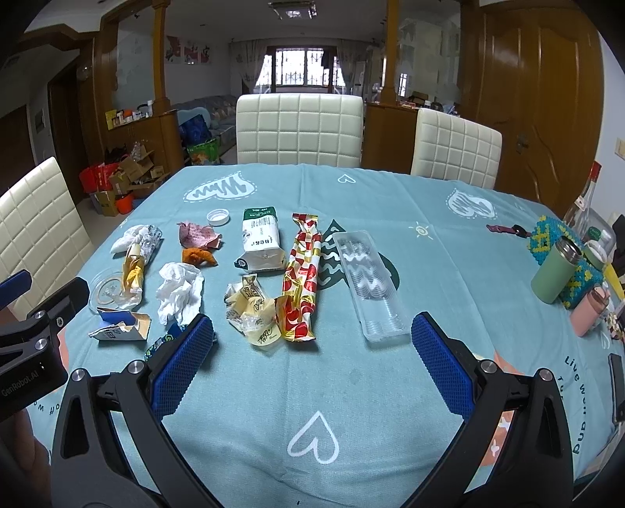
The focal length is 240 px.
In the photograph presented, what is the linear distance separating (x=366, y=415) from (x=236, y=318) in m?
0.162

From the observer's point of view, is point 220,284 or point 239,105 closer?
point 220,284

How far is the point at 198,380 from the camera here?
7.40 inches

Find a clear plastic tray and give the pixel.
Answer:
(368, 281)

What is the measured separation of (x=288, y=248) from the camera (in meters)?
0.346

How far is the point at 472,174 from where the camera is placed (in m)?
0.725

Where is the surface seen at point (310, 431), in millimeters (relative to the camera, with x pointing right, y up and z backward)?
(-1, -151, -160)

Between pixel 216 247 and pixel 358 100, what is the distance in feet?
1.920

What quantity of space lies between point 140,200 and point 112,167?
482 millimetres

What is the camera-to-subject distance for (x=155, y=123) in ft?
5.424

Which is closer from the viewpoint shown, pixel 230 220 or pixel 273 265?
pixel 273 265

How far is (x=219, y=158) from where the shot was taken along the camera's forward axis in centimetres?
262.5

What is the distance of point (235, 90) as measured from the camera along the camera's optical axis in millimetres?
4619

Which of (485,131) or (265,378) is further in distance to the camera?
(485,131)

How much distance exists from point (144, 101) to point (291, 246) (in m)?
2.781

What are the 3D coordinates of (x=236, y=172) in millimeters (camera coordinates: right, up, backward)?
(-194, 202, -579)

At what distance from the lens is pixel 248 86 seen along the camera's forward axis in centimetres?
461.8

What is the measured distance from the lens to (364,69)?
3.982 m
